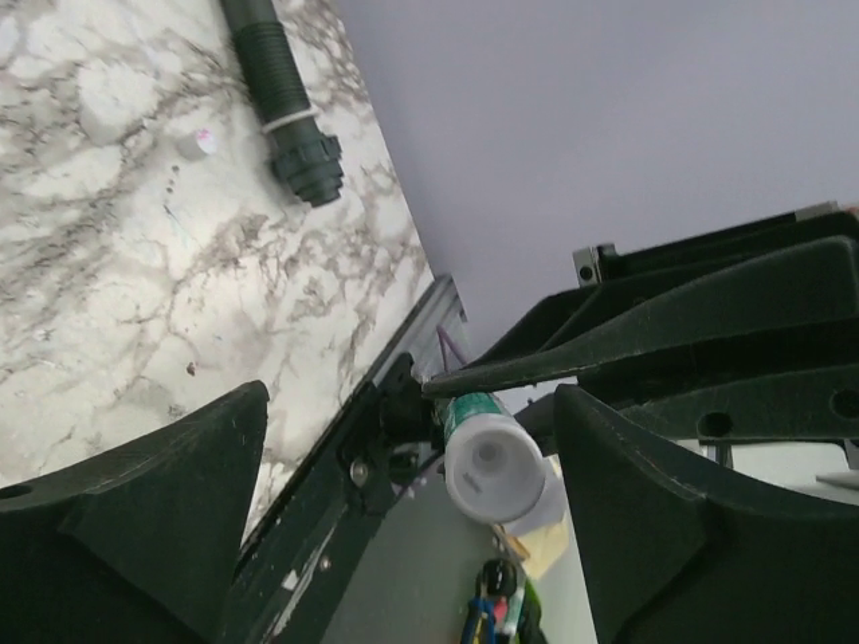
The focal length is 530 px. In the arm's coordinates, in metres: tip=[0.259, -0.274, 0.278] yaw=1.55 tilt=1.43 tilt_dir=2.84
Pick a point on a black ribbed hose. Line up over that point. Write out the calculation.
Black ribbed hose: at (305, 161)
Spot straight below the gripper: (410, 395)
Error right in the picture: about 0.165 m (as if seen from straight overhead; perspective puts the point's pixel left of the landing spot)
Error up in the picture: about 0.280 m
Picture right, in the arm's axes = (cos(yaw), sin(yaw)) = (cos(1.55), sin(1.55)) = (0.021, 1.000)
Picture up, in the arm's axes = (-sin(yaw), cos(yaw)) = (-1.000, 0.021)
Move = error right * picture right + error up * picture up = 0.165 * (0.021, 1.000) + 0.280 * (-1.000, 0.021) = (-0.277, 0.171) m
Target = tip + move = (0.259, -0.274) + (-0.277, 0.171) = (-0.018, -0.103) m
Length of the move = sqrt((-0.277)^2 + 0.171^2) = 0.326 m
Already lined up (within 0.02 m)? 0.326 >= 0.02, so no
